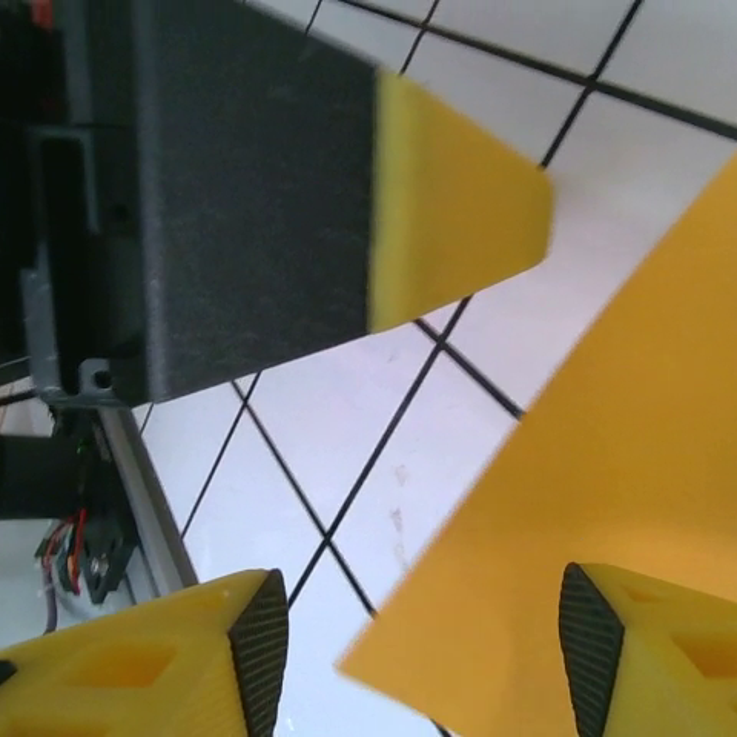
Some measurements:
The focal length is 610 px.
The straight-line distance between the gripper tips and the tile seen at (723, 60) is 6.5 in.
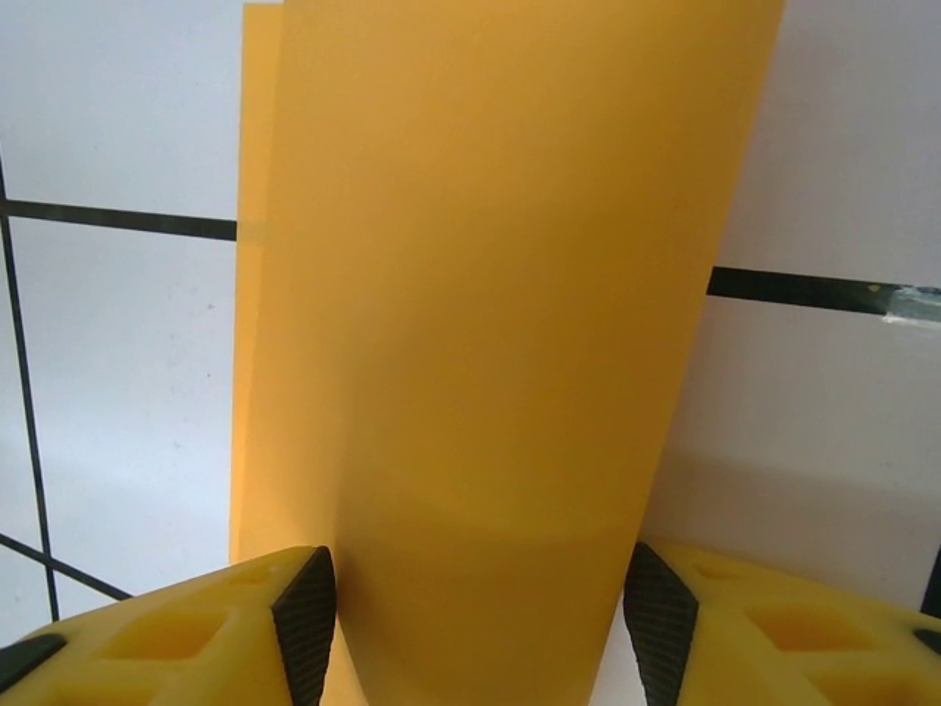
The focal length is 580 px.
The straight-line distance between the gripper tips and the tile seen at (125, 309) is 4.0 in.
